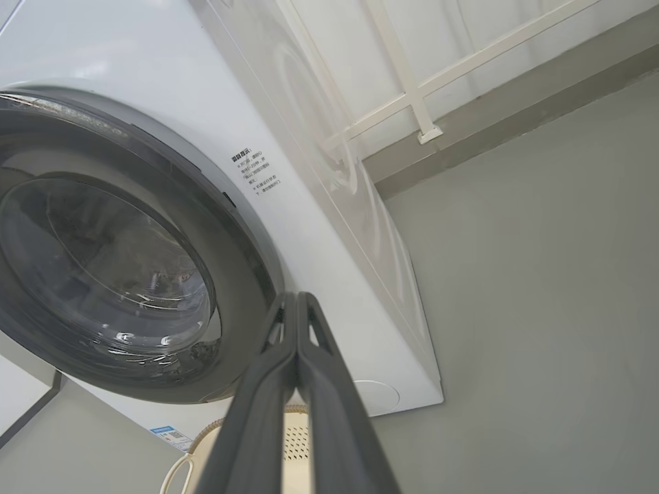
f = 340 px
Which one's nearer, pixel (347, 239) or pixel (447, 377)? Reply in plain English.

Of pixel (447, 377) and pixel (347, 239), the one nearer the lens is pixel (347, 239).

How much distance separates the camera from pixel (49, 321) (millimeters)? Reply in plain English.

Along the camera's viewing axis, pixel (49, 321) is 450 millimetres out.

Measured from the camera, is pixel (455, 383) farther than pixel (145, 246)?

yep

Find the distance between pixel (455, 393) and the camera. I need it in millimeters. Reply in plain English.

The z-distance from the camera to pixel (455, 393) is 528 millimetres.

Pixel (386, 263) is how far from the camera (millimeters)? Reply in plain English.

The distance from the camera to pixel (386, 263) is 513 millimetres.

